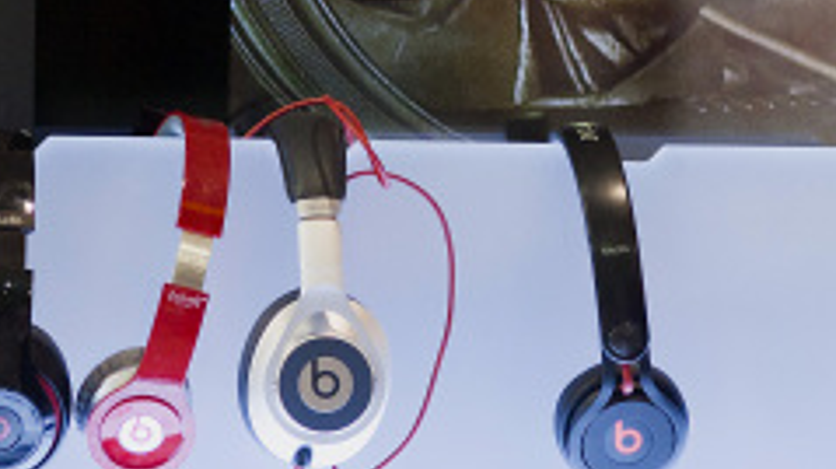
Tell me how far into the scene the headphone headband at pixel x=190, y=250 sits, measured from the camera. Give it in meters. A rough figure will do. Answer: 1.96
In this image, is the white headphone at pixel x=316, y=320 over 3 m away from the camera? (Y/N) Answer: N
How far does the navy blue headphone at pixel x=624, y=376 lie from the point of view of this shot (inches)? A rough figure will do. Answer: 79
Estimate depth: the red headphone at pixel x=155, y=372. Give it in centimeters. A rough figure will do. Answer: 198
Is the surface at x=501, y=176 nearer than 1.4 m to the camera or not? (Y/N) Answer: N
